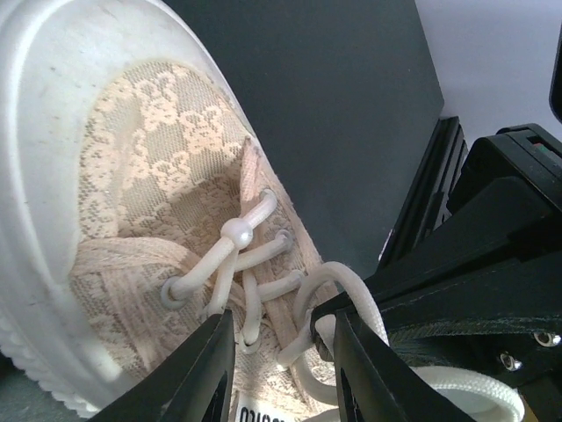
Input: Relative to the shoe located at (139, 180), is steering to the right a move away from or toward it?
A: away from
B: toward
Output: A: away from
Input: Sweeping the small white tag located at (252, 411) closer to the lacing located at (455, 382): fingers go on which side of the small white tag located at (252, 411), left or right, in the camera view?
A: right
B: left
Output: B: left
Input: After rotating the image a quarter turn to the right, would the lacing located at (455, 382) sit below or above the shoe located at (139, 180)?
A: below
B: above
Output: A: below
